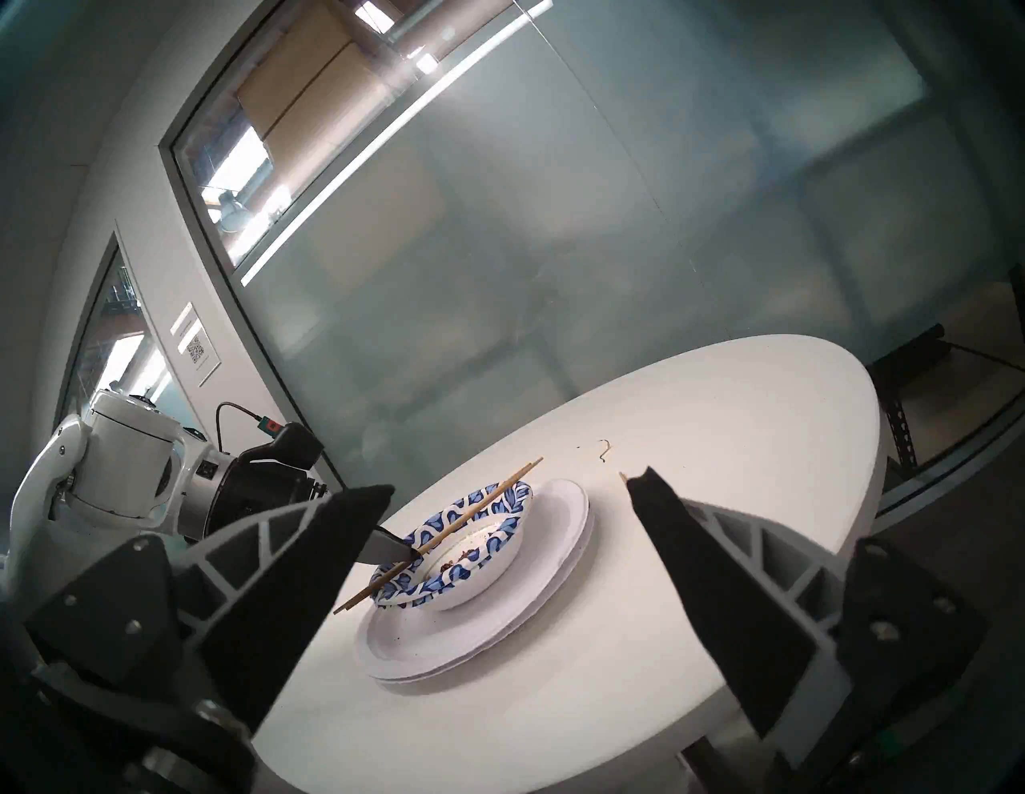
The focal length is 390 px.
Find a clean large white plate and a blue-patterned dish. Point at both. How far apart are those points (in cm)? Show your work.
Clean large white plate: at (403, 646), depth ≈ 31.9 cm
Blue-patterned dish: at (475, 555), depth ≈ 29.7 cm
Offset in the image plane ≈ 11.8 cm
Depth offset = 31.9 - 29.7 = 2.2 cm
Distance = sqrt(offset in the image plane^2 + depth offset^2) = sqrt(11.8^2 + 2.2^2) = 12.0 cm
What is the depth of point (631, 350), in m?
1.016
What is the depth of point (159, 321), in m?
1.481
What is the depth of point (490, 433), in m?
1.213
